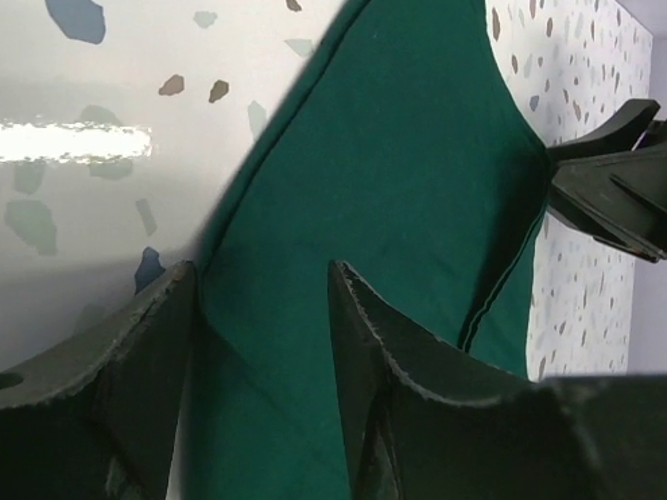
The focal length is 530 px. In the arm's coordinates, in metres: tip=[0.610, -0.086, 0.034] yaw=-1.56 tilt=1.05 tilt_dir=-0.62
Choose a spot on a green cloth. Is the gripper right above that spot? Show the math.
Green cloth: at (399, 163)
Where the gripper would land: (223, 258)
Offset right in the picture: about 0.098 m
Offset up in the picture: about 0.027 m
Picture right, in the arm's axes = (cos(yaw), sin(yaw)) = (cos(-1.56), sin(-1.56)) = (0.011, -1.000)
Picture up, in the arm's axes = (-sin(yaw), cos(yaw)) = (1.000, 0.011)
Move = offset right * picture right + offset up * picture up = 0.098 * (0.011, -1.000) + 0.027 * (1.000, 0.011) = (0.028, -0.098) m
Target = tip + move = (0.610, -0.086) + (0.028, -0.098) = (0.638, -0.184) m
Distance to move = sqrt(0.028^2 + (-0.098)^2) = 0.102 m
Lined up (within 0.02 m)? 0.102 >= 0.02, so no
